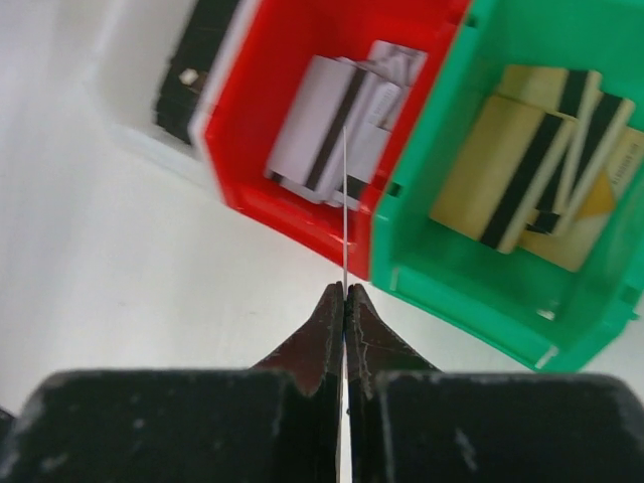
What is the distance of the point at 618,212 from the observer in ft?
0.74

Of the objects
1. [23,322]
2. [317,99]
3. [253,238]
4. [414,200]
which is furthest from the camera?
[23,322]

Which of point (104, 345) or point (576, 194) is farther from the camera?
point (104, 345)

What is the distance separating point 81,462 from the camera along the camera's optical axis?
31 mm

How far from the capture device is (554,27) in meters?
0.21

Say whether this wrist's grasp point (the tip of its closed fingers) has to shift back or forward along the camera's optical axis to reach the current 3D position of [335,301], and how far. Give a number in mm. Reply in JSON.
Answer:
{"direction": "back", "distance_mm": 26}

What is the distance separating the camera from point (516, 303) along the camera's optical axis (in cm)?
23.2

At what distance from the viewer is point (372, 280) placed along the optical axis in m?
0.26

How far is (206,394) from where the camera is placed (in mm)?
34

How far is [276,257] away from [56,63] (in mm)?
324

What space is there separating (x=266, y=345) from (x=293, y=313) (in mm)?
34

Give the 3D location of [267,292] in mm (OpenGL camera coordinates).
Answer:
(-41, -38, -331)

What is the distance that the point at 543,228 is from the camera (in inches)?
9.56

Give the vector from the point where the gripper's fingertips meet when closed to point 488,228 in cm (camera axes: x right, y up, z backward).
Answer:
(9.1, 2.5, -10.3)

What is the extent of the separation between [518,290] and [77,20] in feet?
1.56

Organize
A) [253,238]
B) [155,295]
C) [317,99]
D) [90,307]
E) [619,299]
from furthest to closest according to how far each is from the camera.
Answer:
[90,307] → [155,295] → [253,238] → [317,99] → [619,299]

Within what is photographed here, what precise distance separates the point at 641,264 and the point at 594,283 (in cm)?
4.1

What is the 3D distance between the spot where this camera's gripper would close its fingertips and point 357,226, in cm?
9.1

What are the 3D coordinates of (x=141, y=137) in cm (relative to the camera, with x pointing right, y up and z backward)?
(-13.6, 7.9, -33.8)

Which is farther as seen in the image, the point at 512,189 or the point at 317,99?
the point at 317,99

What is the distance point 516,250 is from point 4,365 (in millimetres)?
494

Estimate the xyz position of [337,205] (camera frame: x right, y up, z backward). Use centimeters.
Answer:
(1.1, 2.4, -29.0)

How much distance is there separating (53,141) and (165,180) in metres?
0.15

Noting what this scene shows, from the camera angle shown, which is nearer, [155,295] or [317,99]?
[317,99]

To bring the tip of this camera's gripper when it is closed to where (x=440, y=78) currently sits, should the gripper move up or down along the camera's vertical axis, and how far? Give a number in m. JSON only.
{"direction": "up", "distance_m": 0.096}

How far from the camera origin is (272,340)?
1.072 feet

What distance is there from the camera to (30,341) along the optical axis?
1.446 ft
